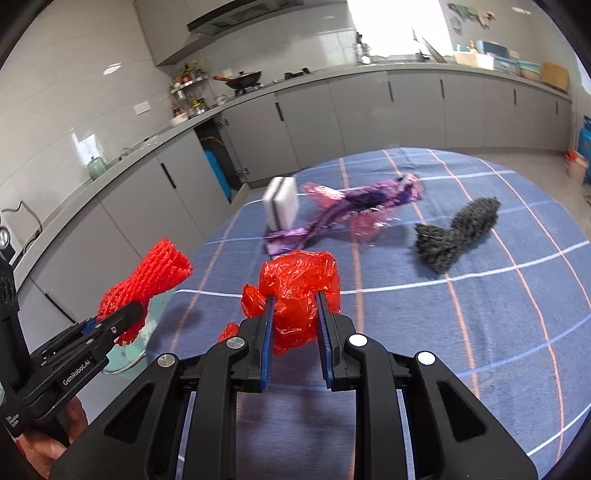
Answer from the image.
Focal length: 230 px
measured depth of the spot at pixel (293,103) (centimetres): 140.9
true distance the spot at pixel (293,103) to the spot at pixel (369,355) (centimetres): 169.2
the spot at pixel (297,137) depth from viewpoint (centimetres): 159.5
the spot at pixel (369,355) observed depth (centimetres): 6.7
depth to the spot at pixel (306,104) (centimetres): 140.8
